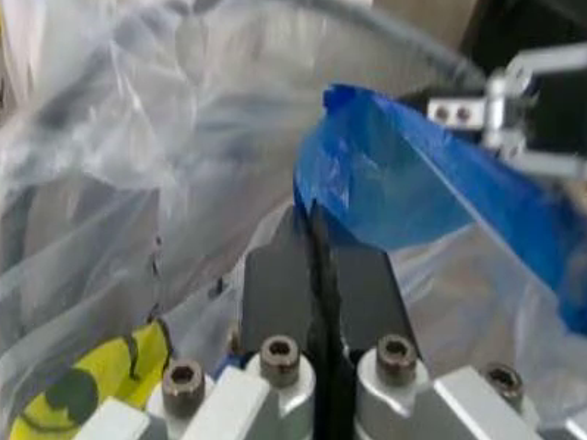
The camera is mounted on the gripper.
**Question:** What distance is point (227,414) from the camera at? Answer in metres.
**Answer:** About 0.074m.

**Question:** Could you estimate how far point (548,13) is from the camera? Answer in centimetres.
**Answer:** Roughly 68.3cm.

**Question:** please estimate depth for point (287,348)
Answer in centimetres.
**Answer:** Approximately 9.2cm.

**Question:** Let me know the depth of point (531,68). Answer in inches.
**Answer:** Its depth is about 8.2in.

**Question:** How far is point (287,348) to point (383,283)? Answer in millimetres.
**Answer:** roughly 29mm

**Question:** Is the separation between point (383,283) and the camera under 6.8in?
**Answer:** Yes

